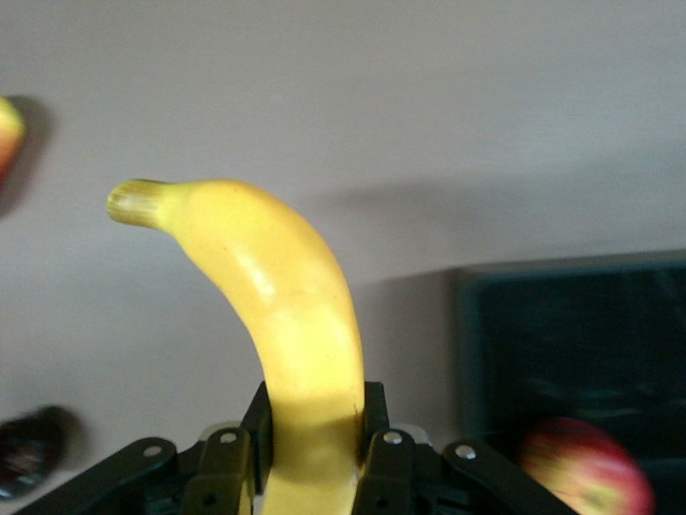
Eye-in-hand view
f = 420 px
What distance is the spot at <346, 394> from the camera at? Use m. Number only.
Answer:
0.125
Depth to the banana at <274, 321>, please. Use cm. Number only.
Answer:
11.9
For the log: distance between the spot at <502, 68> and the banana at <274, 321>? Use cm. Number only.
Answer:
27.4
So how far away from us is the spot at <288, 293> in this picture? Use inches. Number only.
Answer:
4.6
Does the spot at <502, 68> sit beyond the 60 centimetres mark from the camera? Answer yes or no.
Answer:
No.
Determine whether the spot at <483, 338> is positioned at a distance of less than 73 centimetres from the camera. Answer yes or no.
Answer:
Yes.
